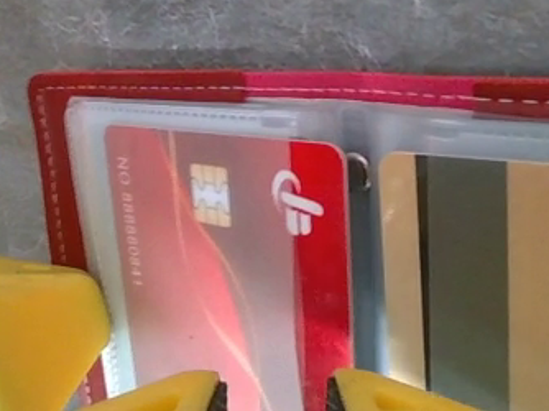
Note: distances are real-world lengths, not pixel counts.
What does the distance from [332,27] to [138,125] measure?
43 mm

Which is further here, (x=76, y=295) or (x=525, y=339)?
(x=76, y=295)

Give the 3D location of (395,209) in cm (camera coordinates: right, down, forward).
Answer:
(1.8, 0.0, 9.7)

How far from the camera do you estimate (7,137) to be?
0.551ft

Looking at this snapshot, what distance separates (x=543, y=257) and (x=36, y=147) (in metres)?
0.124

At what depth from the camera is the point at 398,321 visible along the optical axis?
10.2cm

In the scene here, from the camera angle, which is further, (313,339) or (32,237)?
(32,237)

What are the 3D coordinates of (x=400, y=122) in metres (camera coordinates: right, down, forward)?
(0.019, -0.013, 0.096)

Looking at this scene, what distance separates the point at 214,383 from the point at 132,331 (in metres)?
0.059

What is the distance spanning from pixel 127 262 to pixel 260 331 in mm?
36

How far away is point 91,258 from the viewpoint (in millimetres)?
144

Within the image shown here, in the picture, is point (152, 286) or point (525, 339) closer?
point (525, 339)

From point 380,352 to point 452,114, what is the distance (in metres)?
0.040

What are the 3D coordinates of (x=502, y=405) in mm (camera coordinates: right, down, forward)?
(33, 29, 96)

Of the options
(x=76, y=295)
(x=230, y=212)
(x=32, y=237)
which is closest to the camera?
(x=230, y=212)

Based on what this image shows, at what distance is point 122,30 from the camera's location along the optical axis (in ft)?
0.432

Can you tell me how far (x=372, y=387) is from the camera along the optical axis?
0.085 m

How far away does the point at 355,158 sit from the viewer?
0.326 ft

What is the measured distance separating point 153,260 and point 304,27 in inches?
2.20

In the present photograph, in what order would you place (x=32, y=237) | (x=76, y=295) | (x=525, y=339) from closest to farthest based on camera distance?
(x=525, y=339) < (x=76, y=295) < (x=32, y=237)

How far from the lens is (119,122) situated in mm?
127

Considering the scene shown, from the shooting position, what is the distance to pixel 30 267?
14.4cm

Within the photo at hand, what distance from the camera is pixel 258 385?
0.398 feet
